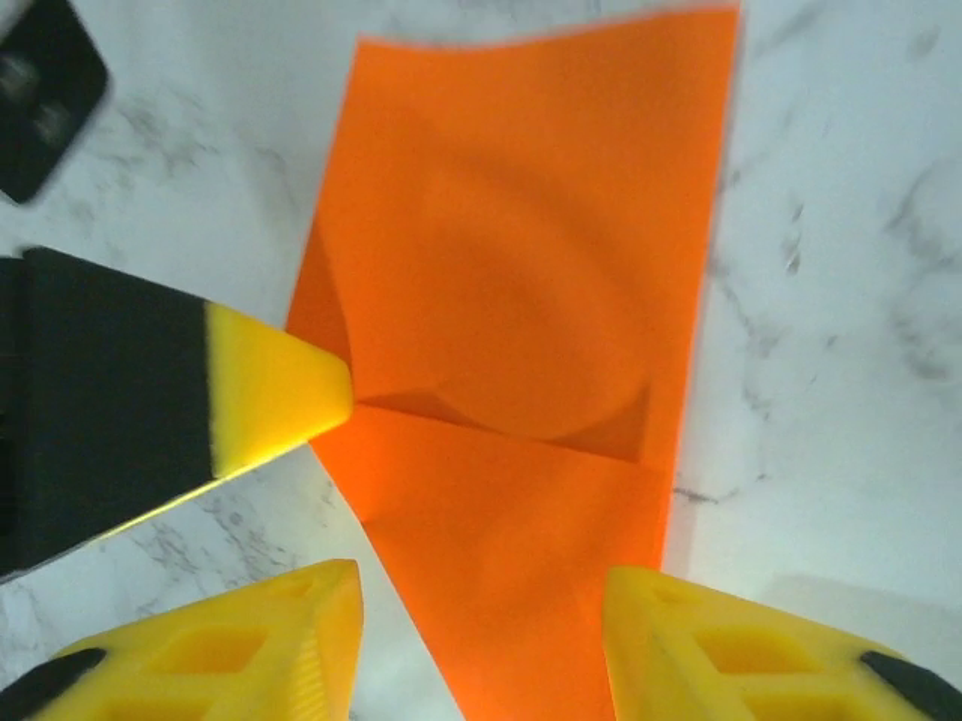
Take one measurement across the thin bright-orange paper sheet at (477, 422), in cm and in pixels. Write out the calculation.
Physical size ≈ 15.8 cm
Edges: (441, 668), (533, 43)
Apparent size = √((533 − 441)² + (668 − 43)²) = 632 px
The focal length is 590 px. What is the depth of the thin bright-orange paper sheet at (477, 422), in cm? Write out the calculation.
Distance from the camera = focal length × physical size / apparent size = 590 × 15.8 / 632 = 14.8 cm
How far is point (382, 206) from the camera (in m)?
0.168
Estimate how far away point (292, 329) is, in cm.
17.8
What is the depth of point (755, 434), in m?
0.113
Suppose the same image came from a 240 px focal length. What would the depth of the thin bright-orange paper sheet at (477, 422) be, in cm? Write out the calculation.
Distance from the camera = focal length × physical size / apparent size = 240 × 15.8 / 632 = 6.0 cm
